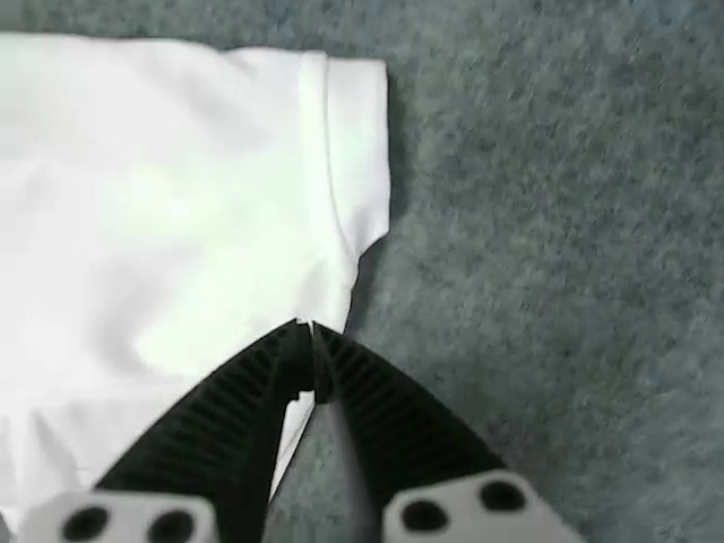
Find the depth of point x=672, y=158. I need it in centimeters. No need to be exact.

Close to 18 cm.

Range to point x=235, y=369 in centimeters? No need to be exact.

It's about 11 cm away.

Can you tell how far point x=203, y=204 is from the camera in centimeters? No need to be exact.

19 cm or so.

